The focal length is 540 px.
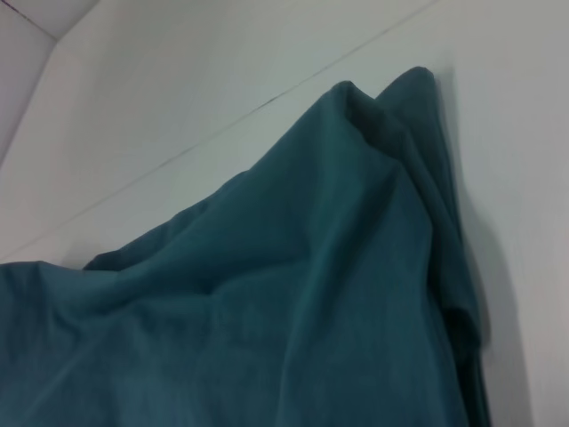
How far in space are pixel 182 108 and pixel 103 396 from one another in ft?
0.99

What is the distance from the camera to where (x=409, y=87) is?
328mm

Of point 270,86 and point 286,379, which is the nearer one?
point 286,379

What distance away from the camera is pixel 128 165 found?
1.954 feet

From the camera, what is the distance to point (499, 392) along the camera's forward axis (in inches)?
8.84

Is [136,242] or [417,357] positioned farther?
[136,242]

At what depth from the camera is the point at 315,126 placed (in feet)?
1.02

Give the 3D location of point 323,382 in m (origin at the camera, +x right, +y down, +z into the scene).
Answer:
(0.017, 0.085, 0.275)

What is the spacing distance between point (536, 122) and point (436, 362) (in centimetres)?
13.0

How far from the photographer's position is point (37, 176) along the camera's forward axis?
809 millimetres

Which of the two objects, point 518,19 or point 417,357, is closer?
point 417,357

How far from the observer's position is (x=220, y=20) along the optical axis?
61.4 cm

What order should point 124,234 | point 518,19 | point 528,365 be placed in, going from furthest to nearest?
point 124,234 > point 518,19 > point 528,365

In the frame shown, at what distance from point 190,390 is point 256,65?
0.30 metres

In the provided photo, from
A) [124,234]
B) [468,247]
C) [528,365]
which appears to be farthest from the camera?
[124,234]

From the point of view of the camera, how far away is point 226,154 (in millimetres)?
464

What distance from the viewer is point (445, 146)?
0.999ft

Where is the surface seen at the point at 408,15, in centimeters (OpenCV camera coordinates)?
(8.4, -14.2, 38.3)

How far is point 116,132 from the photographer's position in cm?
67.2

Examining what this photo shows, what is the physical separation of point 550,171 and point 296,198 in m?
0.14

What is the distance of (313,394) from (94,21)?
3.085ft

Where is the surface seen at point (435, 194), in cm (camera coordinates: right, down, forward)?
(7.7, -1.2, 28.5)

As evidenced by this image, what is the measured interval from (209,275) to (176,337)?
5.1cm
